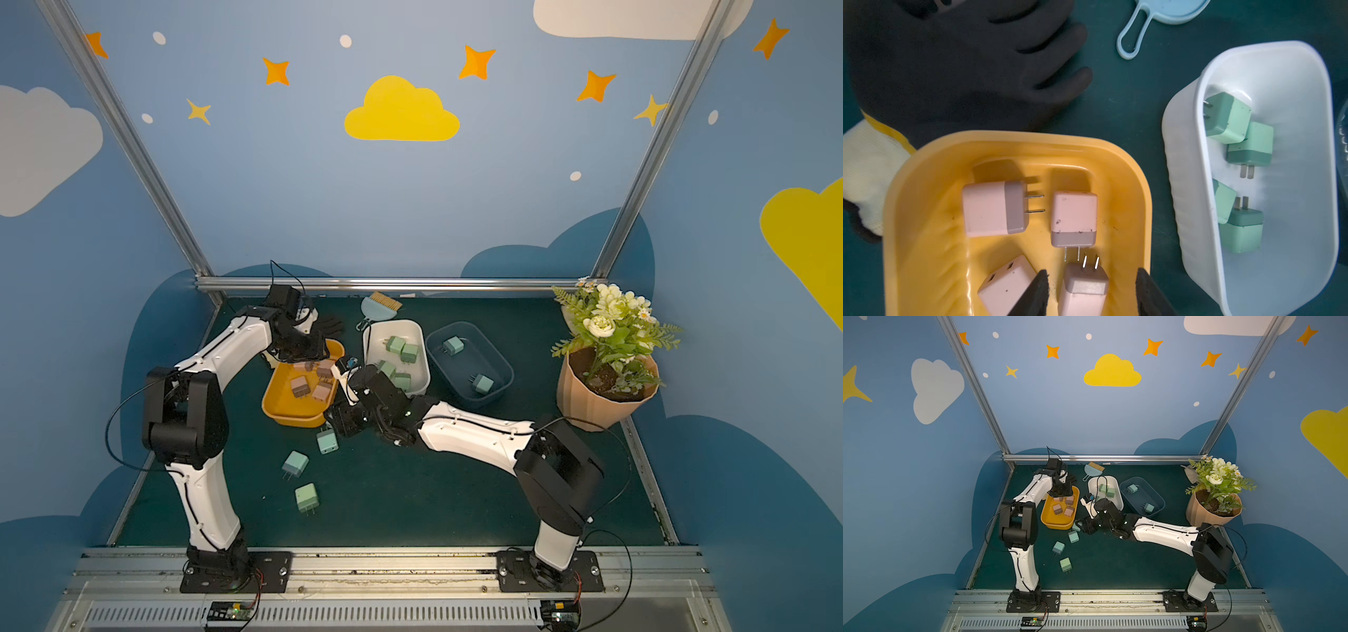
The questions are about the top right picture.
<question>Tell me whether the black work glove at <966, 69> sits left of the fingers. Write 1 for yes and 0 for no.</question>
<answer>1</answer>
<question>how much to move the arm left or right and up or down so it lines up with the white box at <1184, 163>
[inches]</question>
<answer>Adjust 3.4 inches to the right and 0.7 inches up.</answer>
<question>Which horizontal and vertical shift centers the end effector on the yellow box at <1006, 140>? [inches]</question>
<answer>2.1 inches to the left and 2.1 inches up.</answer>
<question>Need depth of the pink plug at <1083, 293> from the camera. [inches]</question>
<answer>The depth is 6.4 inches.</answer>
